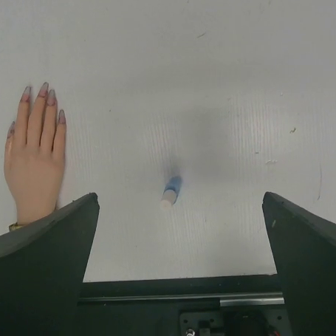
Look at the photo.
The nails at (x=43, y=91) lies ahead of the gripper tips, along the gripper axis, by 251 millimetres.
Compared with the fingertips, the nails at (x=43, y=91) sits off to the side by 193 millimetres left.
